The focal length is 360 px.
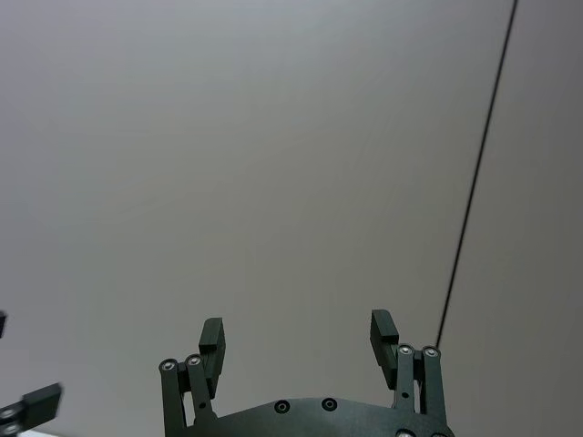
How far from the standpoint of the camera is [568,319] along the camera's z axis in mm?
416

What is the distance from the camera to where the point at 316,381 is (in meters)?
0.435

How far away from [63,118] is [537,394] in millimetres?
645

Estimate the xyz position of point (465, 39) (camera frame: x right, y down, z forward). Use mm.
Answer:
(186, -194, 384)

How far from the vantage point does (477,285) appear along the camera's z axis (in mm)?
411

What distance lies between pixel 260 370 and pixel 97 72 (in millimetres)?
386

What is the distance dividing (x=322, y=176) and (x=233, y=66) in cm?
15.3

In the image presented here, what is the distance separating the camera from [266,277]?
0.430 m

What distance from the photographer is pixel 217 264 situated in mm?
429

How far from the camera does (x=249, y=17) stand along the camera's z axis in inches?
15.16

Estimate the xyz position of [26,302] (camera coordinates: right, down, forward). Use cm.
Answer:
(-31.6, 10.0, 42.0)

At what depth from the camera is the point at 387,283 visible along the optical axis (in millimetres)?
417

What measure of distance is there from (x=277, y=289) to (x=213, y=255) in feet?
0.285

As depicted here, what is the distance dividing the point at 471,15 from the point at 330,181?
233 mm

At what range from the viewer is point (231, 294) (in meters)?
0.431

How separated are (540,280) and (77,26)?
0.585 m

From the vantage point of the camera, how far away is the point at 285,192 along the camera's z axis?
1.328 feet

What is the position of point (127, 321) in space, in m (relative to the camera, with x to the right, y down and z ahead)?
(-0.197, 0.123, 0.424)
